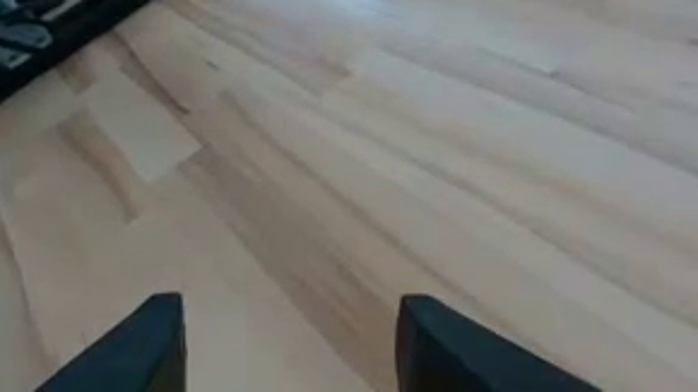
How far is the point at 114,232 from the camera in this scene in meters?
0.44

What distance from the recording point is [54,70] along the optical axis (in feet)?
2.32

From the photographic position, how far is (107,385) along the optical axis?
0.07 metres

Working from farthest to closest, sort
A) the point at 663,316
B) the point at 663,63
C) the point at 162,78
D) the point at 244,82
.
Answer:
the point at 162,78 > the point at 244,82 > the point at 663,63 > the point at 663,316

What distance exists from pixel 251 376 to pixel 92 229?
186mm

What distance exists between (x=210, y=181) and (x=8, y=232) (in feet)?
0.52

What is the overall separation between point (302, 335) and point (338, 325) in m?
0.02

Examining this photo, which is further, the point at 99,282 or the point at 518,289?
the point at 99,282

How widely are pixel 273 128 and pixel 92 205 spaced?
12.6cm

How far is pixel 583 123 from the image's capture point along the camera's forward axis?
1.188ft

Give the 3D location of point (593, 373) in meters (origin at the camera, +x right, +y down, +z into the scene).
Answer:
(0.076, 0.057, 0.266)

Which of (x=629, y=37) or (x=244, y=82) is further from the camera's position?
(x=244, y=82)

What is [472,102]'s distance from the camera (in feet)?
1.33

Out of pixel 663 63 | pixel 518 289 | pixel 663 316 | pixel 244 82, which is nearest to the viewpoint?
pixel 663 316

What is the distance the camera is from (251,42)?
0.57m

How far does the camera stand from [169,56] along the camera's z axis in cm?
61.6

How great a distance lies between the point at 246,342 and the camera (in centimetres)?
33.5

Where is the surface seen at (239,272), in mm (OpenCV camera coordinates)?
(-53, 37, 373)

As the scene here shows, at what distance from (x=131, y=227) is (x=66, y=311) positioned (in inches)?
2.49

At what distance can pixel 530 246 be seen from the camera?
0.32 metres

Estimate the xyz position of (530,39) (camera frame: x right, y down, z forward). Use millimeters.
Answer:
(92, -81, 429)

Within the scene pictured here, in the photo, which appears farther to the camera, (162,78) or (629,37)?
(162,78)

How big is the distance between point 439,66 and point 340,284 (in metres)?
0.16
